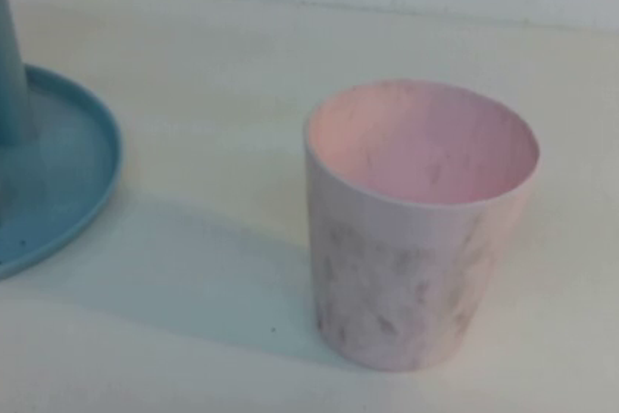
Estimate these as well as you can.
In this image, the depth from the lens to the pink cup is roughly 338 mm.
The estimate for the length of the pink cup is 106 mm.
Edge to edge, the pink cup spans 68 mm.
